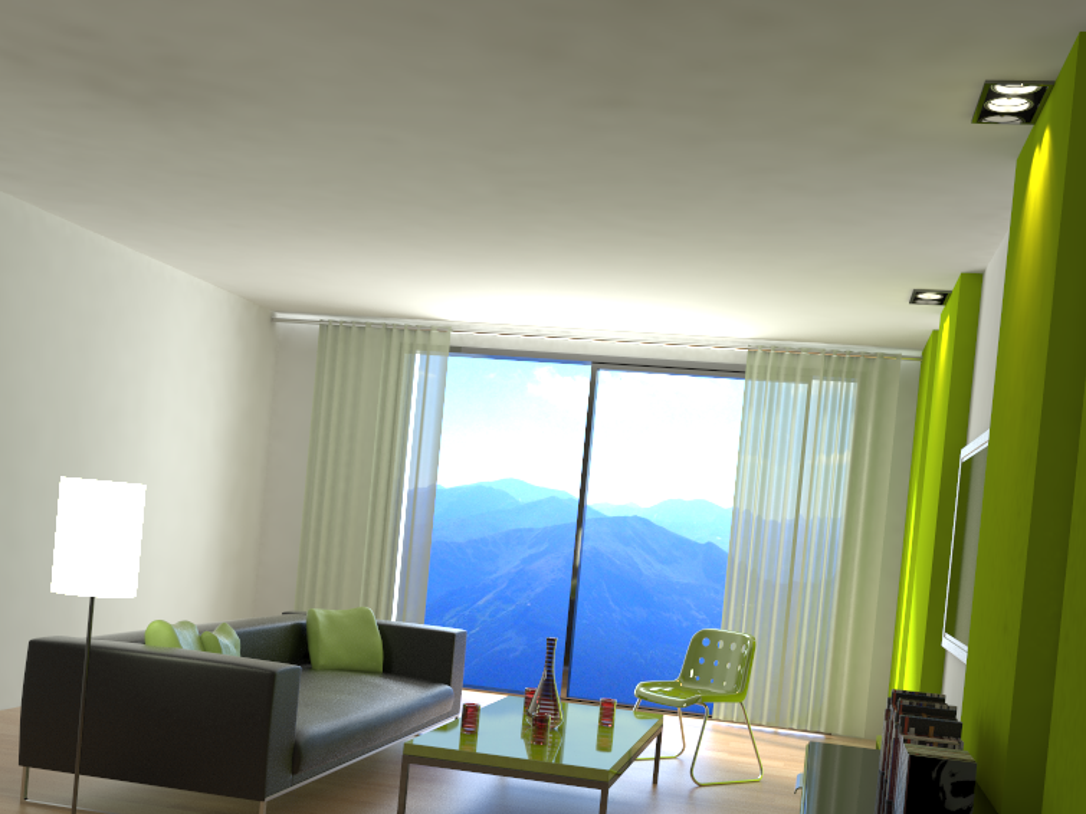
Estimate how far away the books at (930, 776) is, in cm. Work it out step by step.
Edges: (929, 738), (929, 813)
Actual size ≈ 21.0 cm
Apparent size = 813 − 738 = 75 px
Focal length ≈ 1280 px
Distance from the camera = focal length × actual size / apparent size = 1280 × 21.0 / 75 = 358.4 cm
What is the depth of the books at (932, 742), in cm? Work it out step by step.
Edges: (884, 795), (962, 743)
Actual size ≈ 24.6 cm
Apparent size = √((962 − 884)² + (795 − 743)²) = 94 px
Distance from the camera = focal length × actual size / apparent size = 1280 × 24.6 / 94 = 335.0 cm
